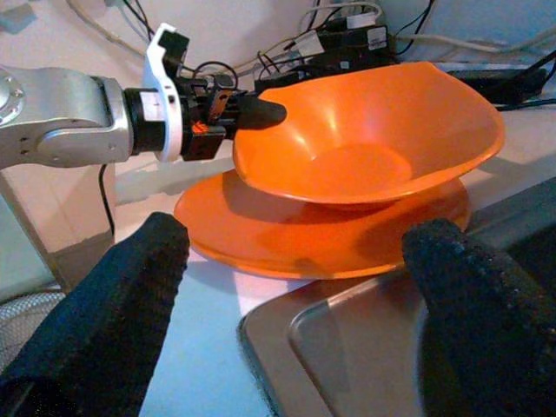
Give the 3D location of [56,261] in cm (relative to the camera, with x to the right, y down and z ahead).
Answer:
(-52.2, 13.0, 80.2)

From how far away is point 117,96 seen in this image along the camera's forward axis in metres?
0.248

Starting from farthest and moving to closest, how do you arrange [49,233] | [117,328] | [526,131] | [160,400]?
[49,233]
[526,131]
[160,400]
[117,328]

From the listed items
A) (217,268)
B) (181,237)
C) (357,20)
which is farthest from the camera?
(357,20)

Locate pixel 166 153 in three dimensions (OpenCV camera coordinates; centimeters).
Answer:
(-8.8, -4.1, 26.8)

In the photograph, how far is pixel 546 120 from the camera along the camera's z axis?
0.380m

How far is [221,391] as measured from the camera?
0.541 ft

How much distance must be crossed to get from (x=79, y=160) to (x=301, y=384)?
0.209 m

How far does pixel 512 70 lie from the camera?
45.9 centimetres

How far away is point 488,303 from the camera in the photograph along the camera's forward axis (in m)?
0.068

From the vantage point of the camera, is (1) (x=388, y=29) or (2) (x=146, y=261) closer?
(2) (x=146, y=261)

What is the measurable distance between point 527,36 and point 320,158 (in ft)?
1.138

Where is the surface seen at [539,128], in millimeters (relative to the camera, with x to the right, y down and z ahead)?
(278, -83, 366)

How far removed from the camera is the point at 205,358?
0.605ft

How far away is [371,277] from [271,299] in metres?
0.060

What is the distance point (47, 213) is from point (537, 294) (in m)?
0.896

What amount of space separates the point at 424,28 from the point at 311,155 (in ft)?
1.357

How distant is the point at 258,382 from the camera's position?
6.48 inches

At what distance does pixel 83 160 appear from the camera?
0.245 metres

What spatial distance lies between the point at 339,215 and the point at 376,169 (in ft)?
0.200

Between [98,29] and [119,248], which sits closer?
[119,248]

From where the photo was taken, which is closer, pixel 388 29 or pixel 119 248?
pixel 119 248

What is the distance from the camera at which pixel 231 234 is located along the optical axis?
266mm
